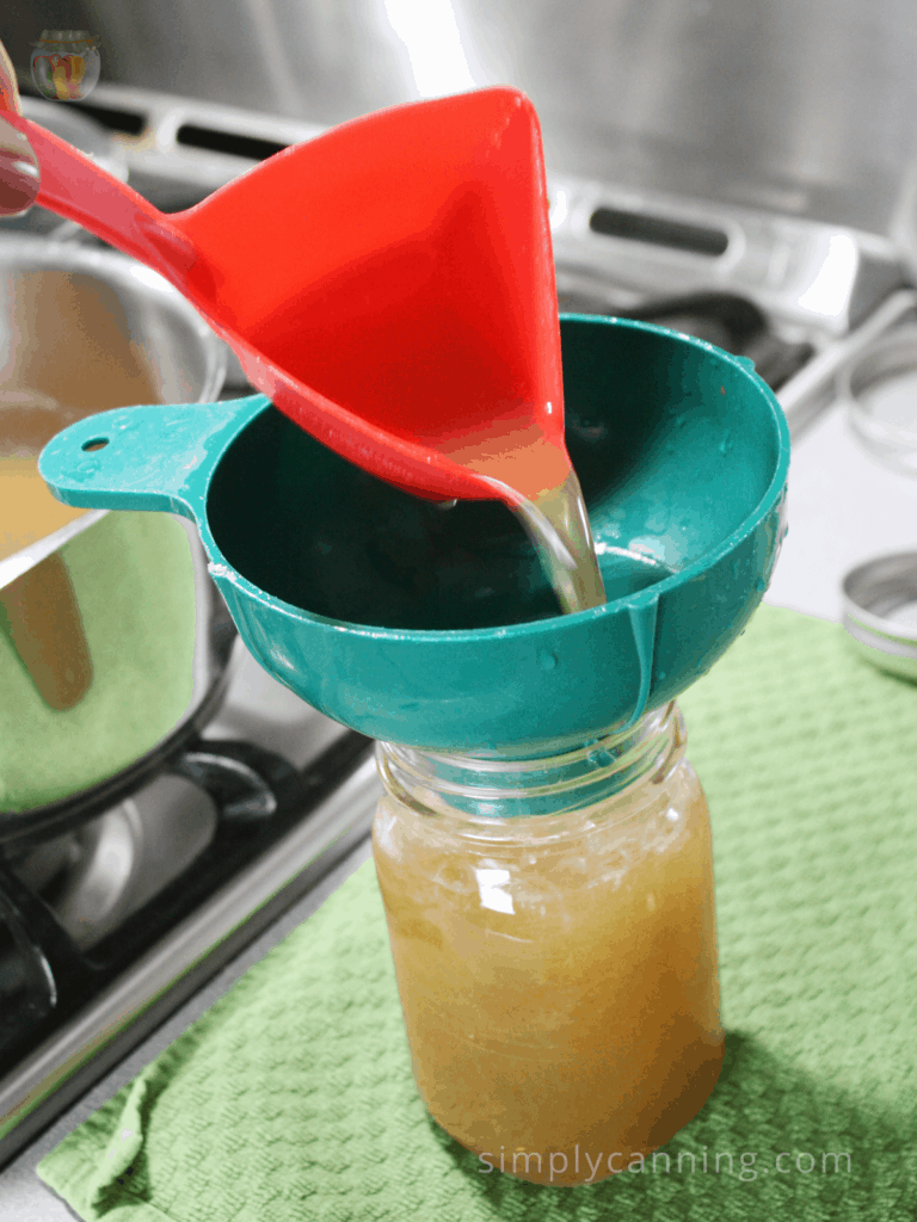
Prompt: How far away from the viewer does the glass mason jar sit?
Response: It's about 41.7 cm away.

Prompt: Length of the straight line joining the jar threaded neck @ (x=539, y=773) and the point at (x=899, y=1031)?
Response: Somewhere around 13.6 cm.

Prompt: Estimate how far from the lens the funnel handle @ (x=146, y=456) is.
Response: 40.5 cm from the camera.

Prompt: Say whether the jar threaded neck is located less than 22 cm from the camera that shot this. Reply YES or NO.
Response: NO.

Prompt: The point at (x=59, y=909) — depth?
Response: It's about 52.0 cm away.

Prompt: What depth would a depth sensor at the camera report for the point at (x=324, y=661)?
Response: It's 35.3 cm away.

Prompt: Estimate how far the funnel handle @ (x=146, y=456) lies from the glass mason jar @ (x=553, y=948) in the physical scene.
Response: About 14.9 cm, straight-line.

